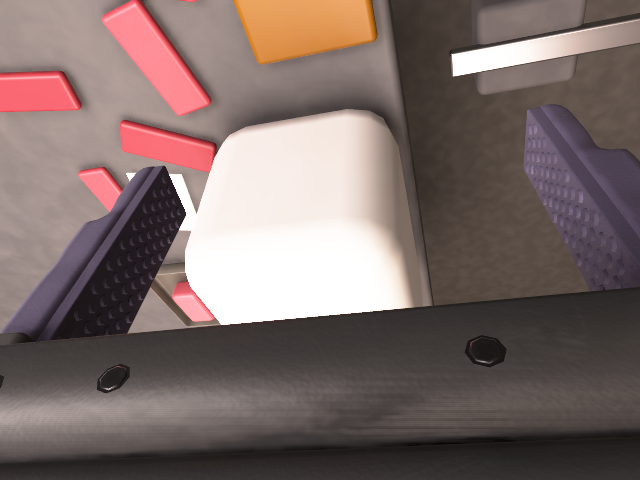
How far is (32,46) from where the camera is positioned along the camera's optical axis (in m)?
0.522

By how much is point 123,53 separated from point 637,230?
1.808 feet

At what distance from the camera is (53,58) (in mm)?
532

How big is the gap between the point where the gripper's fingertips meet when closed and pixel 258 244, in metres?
0.284

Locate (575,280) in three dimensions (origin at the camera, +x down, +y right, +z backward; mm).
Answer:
(168, 1062, -1978)

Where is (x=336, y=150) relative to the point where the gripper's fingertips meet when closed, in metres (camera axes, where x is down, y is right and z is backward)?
(-0.066, 0.010, -0.324)

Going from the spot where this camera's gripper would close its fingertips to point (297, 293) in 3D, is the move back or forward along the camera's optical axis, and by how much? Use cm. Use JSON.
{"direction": "forward", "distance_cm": 27.9}

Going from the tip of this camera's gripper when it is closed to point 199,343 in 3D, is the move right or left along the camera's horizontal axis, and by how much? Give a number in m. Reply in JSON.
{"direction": "left", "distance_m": 0.024}

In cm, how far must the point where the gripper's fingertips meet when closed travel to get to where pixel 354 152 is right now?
32.7

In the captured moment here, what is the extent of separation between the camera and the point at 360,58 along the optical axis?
1.658 feet

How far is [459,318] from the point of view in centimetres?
6.3

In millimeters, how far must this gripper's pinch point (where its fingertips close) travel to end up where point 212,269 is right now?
309

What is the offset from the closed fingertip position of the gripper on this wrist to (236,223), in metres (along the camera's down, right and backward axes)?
(0.008, -0.084, -0.294)

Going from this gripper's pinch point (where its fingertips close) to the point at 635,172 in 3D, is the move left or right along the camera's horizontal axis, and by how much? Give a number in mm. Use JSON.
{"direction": "right", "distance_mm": 61}

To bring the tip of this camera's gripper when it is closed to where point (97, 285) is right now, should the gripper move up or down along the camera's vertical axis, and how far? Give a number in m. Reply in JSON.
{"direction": "down", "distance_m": 0.034}

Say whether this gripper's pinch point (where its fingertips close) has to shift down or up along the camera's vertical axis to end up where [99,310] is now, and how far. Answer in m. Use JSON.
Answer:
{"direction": "down", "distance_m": 0.040}

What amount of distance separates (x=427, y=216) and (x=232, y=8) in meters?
1.364

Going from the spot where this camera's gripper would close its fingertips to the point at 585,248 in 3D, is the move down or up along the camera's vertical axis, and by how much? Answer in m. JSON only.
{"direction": "down", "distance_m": 0.025}

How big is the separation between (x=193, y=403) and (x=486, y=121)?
4.870ft

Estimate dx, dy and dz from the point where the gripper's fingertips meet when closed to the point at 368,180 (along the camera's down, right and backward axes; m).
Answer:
(-0.032, 0.039, -0.295)
